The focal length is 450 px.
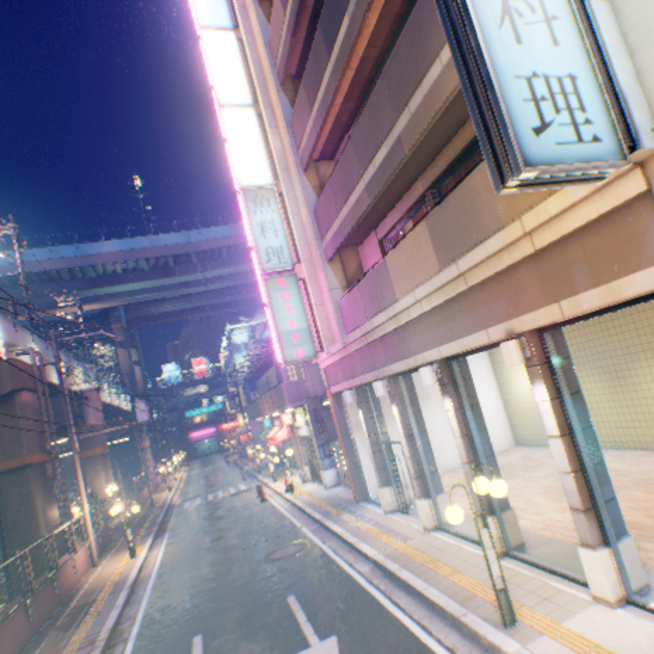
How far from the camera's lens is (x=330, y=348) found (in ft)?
52.2

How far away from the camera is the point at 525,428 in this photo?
1814 cm

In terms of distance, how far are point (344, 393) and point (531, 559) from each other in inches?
306

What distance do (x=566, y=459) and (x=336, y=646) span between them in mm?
5212

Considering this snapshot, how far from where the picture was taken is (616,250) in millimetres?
5134

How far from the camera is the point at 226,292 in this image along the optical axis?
74.6 m

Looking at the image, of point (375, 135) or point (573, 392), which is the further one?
point (375, 135)

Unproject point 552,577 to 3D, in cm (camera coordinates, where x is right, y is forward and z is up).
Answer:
(397, 748, -441)

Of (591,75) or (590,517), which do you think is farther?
(590,517)

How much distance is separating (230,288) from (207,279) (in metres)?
12.7

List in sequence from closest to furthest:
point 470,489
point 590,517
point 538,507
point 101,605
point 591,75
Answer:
point 591,75
point 590,517
point 470,489
point 538,507
point 101,605

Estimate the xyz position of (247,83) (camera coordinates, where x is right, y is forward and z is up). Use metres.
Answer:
(-3.10, 18.65, 9.77)

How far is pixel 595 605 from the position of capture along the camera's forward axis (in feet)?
20.7

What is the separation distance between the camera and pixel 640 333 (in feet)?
41.2

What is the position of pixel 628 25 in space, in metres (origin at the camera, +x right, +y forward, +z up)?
(3.17, 4.52, 3.15)

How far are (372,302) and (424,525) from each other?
242 inches

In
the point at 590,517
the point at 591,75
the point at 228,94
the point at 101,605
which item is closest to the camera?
the point at 591,75

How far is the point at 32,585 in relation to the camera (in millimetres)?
12618

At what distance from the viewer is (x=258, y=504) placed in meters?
23.5

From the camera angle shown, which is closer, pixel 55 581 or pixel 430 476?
pixel 430 476

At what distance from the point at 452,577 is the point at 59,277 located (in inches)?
2146

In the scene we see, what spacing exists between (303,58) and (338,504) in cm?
1605

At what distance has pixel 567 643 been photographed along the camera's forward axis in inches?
225
